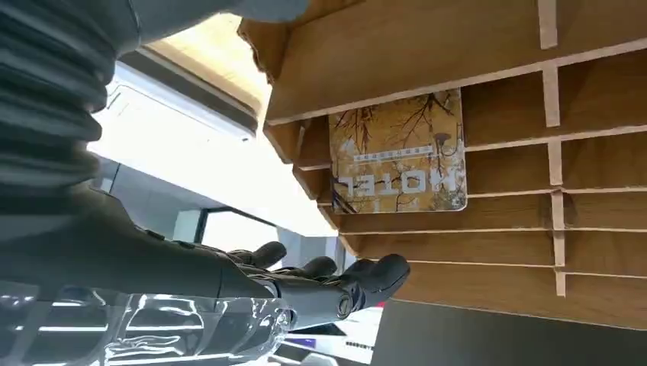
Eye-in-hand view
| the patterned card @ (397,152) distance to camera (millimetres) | 124 |
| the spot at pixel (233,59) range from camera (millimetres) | 226 |
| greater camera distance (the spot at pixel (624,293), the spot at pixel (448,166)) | spot at pixel (624,293) |
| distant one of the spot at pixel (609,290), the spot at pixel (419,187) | spot at pixel (609,290) |
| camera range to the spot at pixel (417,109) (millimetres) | 121 |
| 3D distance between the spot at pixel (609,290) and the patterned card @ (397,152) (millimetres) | 124 |
